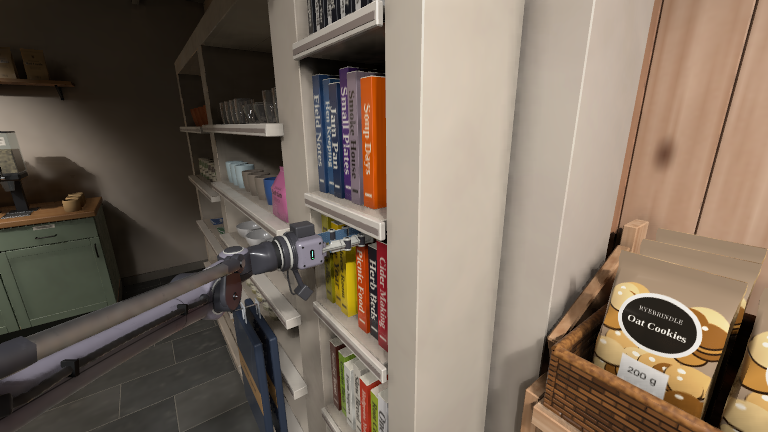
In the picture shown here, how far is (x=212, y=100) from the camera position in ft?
5.152

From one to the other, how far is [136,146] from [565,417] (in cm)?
371.9

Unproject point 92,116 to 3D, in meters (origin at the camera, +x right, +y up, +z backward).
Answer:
(-2.506, 0.855, -2.785)

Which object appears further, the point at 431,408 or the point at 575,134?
the point at 431,408

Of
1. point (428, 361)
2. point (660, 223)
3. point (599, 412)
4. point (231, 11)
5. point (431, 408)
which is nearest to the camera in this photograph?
point (599, 412)

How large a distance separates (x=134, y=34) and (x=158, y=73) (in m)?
0.330

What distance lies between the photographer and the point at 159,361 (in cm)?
215.7

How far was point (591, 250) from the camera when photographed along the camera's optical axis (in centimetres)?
62.3

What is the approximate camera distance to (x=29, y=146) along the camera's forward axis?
2604mm

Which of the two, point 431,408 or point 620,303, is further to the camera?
point 431,408

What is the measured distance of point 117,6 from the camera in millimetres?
2731

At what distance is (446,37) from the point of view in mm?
426

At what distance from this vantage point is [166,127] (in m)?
3.108

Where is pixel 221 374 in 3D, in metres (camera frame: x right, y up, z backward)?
(-1.023, -0.997, -2.038)

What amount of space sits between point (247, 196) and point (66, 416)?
5.611 feet

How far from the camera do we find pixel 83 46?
266.3 centimetres

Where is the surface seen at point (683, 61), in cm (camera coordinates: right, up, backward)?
(57.4, 29.6, -62.1)

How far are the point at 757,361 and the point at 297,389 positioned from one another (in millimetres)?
1047

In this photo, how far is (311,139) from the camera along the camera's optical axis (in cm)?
75.2

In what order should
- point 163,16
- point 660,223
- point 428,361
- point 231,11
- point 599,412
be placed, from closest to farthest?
1. point 599,412
2. point 428,361
3. point 660,223
4. point 231,11
5. point 163,16

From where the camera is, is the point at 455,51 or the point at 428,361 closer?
the point at 455,51

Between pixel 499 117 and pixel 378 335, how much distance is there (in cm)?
47.7

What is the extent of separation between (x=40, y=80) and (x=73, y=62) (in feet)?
1.073
